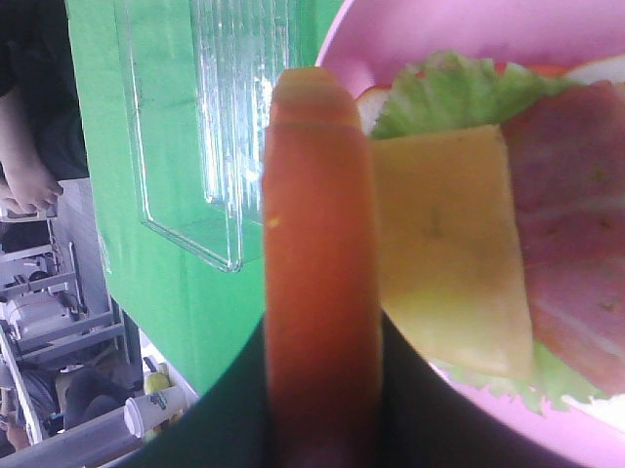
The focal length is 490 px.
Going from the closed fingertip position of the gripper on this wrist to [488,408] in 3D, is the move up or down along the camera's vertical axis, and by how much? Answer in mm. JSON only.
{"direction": "down", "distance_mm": 45}

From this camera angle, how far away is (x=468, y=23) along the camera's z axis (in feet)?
0.576

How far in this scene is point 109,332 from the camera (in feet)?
9.487

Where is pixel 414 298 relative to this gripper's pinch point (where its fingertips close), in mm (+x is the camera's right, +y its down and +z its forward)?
(36, -2, 53)

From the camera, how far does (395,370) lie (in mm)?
87

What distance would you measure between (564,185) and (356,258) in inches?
3.41

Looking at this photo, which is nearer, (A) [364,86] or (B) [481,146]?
(B) [481,146]

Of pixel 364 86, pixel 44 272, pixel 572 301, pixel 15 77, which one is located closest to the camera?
pixel 572 301

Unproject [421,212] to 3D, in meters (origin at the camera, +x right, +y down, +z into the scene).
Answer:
(0.036, -0.001, 0.162)

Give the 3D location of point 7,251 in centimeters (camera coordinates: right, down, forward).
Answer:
(-224.8, 25.6, 363.6)

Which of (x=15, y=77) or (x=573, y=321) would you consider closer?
(x=573, y=321)

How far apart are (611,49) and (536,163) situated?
4.2 centimetres

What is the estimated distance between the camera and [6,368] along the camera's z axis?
224.1 cm

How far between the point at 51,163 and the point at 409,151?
95.2 cm

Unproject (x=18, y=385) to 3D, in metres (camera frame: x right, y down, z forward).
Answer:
(-1.222, 0.704, 2.047)

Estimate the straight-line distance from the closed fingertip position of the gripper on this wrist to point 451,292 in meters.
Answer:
0.063

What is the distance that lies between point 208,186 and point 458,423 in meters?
0.317

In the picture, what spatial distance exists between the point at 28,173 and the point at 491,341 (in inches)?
39.16

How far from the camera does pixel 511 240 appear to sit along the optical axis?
146 mm

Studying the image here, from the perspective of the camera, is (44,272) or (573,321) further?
(44,272)

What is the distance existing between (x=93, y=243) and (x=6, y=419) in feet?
3.639

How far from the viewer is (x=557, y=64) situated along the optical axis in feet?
0.509

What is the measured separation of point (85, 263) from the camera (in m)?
3.234

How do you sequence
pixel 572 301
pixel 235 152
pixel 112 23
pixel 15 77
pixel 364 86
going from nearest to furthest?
pixel 572 301, pixel 364 86, pixel 235 152, pixel 112 23, pixel 15 77

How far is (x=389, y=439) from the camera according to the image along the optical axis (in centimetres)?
7.4

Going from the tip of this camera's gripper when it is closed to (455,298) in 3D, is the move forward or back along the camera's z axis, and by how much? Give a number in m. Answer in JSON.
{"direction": "forward", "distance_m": 0.042}

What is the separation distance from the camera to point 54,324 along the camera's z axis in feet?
10.801
